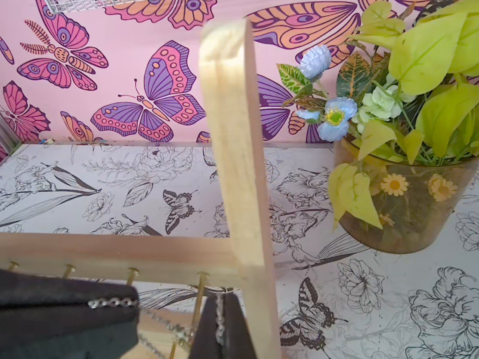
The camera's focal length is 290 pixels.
How far in front of the tool tip does the light-wood stand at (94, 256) sit along the tool axis, ignoring sideways offset? Tell me briefly. 5.4 centimetres.
tcp to the potted plant along the approach axis, how far
Tell me briefly. I'd say 27.4 centimetres.
How far is the potted plant displaced sideways from the gripper fingers? Tell me briefly. Best guess: 23.8 centimetres to the right.
